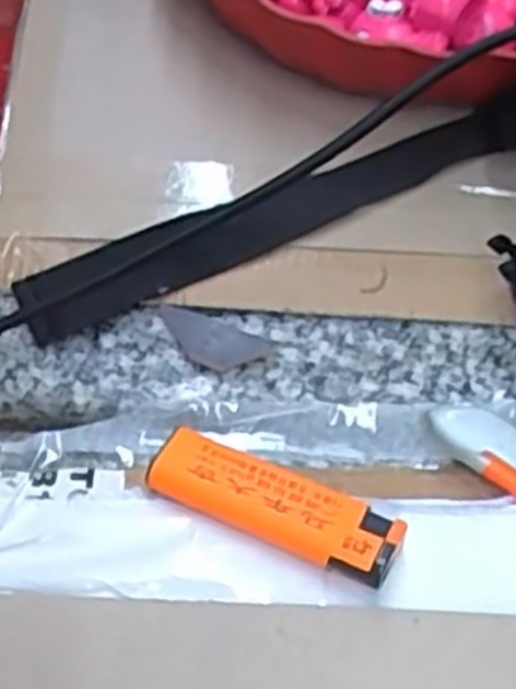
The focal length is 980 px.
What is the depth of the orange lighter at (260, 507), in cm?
30.9
